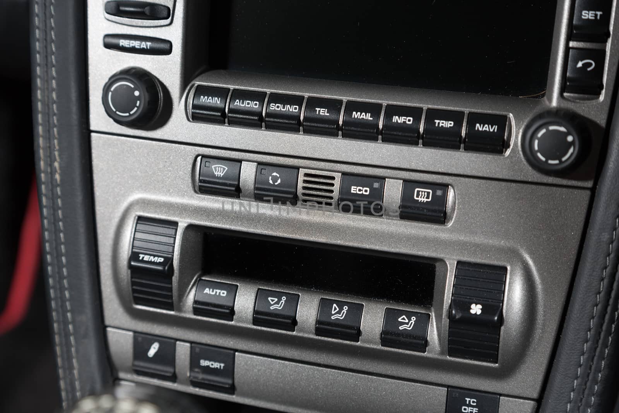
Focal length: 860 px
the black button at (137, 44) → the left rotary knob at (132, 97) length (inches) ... 0.9
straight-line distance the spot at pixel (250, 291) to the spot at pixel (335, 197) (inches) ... 2.0
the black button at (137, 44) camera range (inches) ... 13.4
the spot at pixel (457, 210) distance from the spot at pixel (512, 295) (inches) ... 1.5
